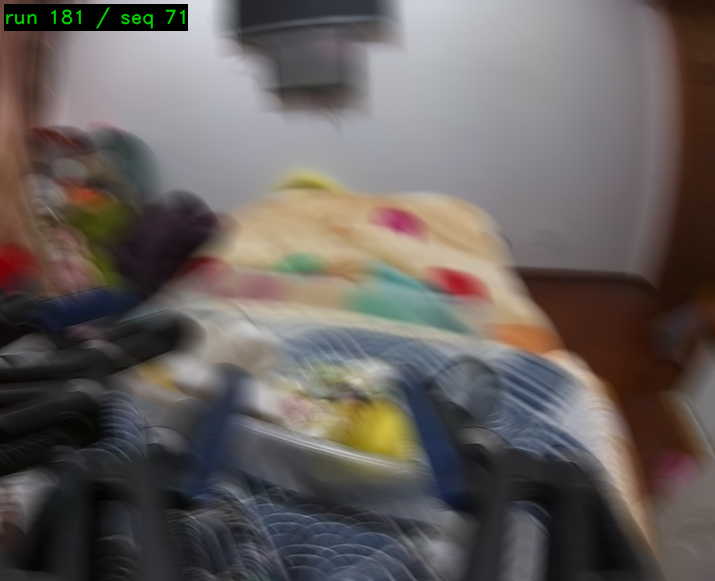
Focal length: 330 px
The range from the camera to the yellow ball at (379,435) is 163mm.
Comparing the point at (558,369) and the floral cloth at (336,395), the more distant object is the point at (558,369).
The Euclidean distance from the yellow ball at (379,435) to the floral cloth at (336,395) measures 32mm.
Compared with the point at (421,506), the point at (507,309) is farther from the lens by 360mm.
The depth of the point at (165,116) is 1325mm.
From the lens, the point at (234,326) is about 198mm away.
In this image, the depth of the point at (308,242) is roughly 703mm.
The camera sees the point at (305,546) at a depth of 149mm.
